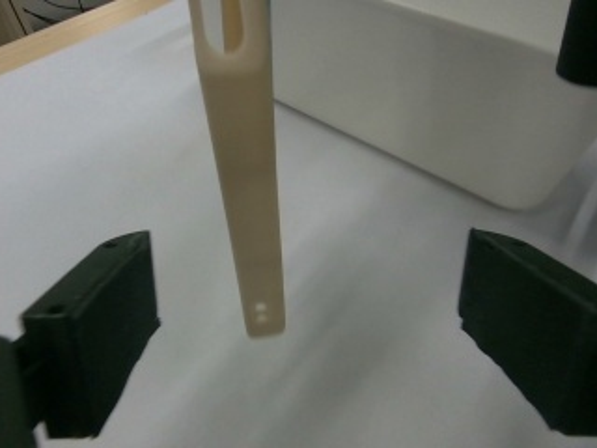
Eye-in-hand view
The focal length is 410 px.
Seen from the camera, pixel column 484, row 420 lies at a depth of 17.4 centimeters.
Relative to the camera, pixel column 152, row 310 sits at a depth of 9.3 centimeters.
The photo places pixel column 306, row 402 at a depth of 17.5 centimeters.
The camera sees pixel column 314, row 329 at a depth of 19.7 centimeters.
In this image, the depth of pixel column 170, row 84 is roughly 32.6 centimeters.
